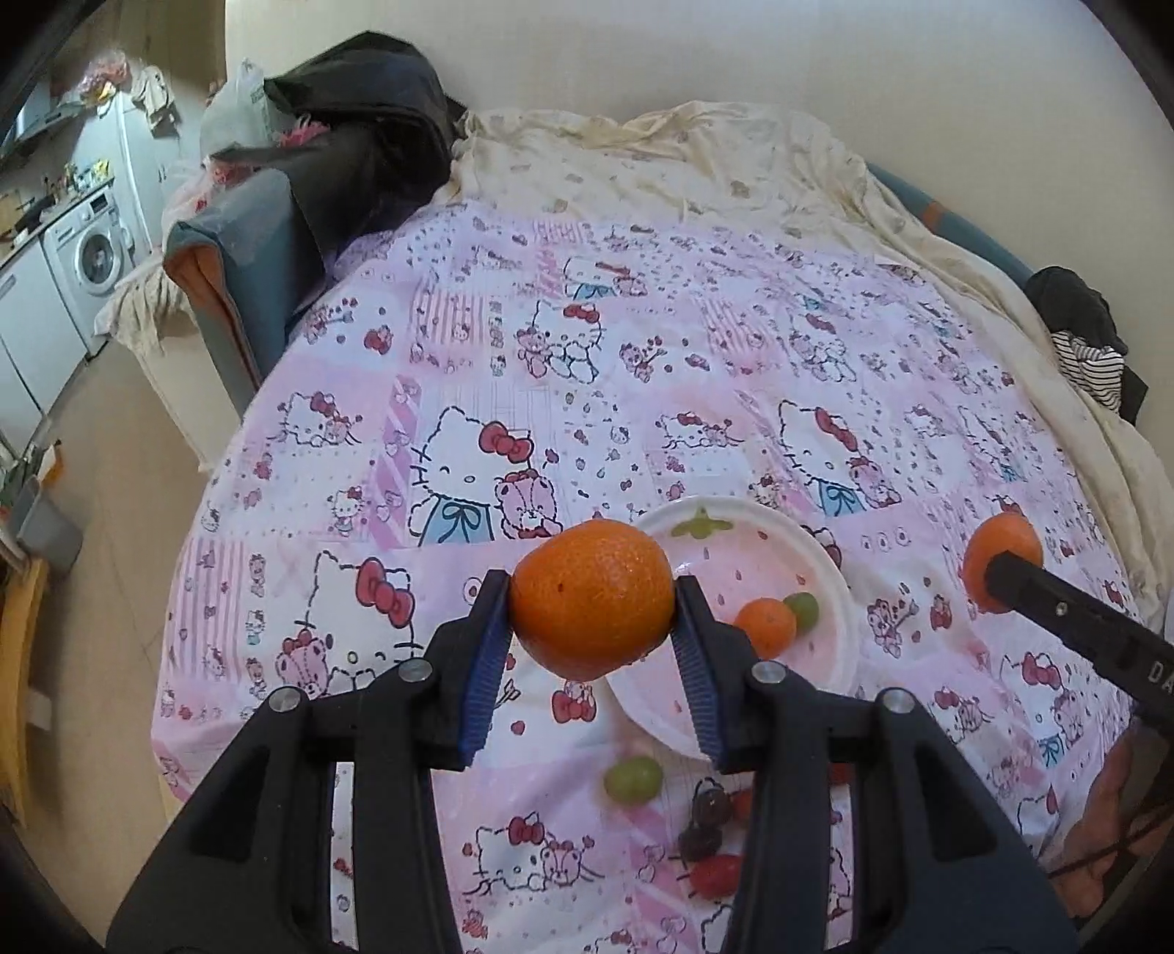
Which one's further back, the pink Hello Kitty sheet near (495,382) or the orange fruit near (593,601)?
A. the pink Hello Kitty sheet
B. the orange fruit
A. the pink Hello Kitty sheet
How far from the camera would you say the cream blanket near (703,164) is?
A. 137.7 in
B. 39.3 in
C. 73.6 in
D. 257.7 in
B. 39.3 in
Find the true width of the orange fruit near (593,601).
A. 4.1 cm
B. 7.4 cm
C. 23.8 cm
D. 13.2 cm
A. 4.1 cm
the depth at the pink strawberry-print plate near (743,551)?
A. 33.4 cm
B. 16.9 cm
A. 33.4 cm
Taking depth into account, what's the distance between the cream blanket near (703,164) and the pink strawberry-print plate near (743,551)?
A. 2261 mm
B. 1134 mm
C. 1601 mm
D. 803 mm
B. 1134 mm
